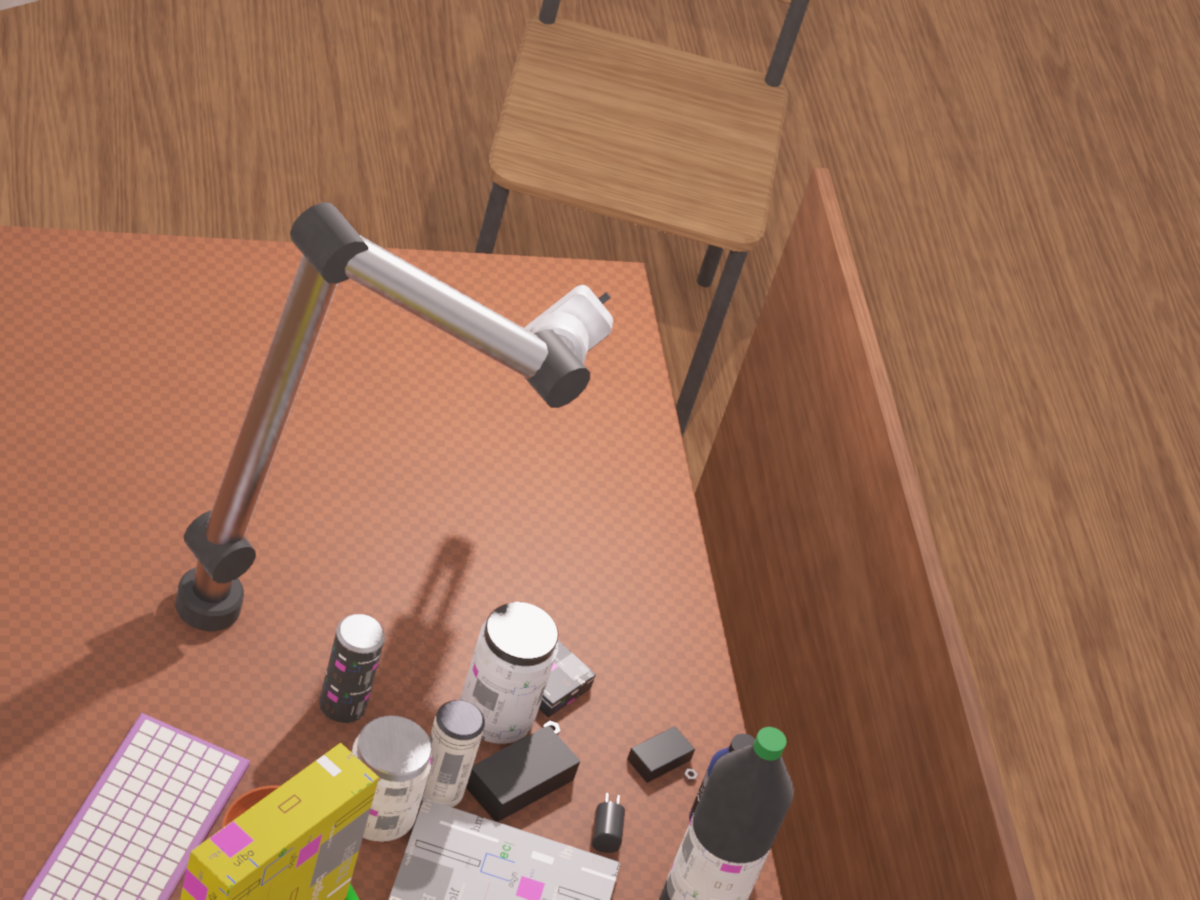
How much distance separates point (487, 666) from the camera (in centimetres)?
323.2

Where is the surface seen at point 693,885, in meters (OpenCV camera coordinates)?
(0.098, 0.457, 3.130)

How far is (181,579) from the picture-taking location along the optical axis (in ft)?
10.939

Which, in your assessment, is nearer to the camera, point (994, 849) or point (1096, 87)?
point (994, 849)

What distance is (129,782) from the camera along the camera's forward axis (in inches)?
124.15

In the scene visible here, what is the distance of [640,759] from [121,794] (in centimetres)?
57.8

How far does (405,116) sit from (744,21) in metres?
0.773

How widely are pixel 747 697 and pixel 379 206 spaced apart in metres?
1.454

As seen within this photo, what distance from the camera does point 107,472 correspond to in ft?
11.351

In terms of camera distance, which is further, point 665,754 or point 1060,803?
point 1060,803

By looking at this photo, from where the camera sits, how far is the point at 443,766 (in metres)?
3.181

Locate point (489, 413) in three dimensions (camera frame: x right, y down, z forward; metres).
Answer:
(-0.136, -0.045, 3.659)

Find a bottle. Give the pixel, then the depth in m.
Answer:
[733, 823], 3.038 m

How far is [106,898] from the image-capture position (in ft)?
10.009

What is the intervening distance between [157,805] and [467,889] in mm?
339

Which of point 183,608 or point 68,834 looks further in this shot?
point 183,608

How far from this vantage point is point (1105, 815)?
4553mm

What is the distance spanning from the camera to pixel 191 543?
10.729 ft

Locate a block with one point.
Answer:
(522, 773)
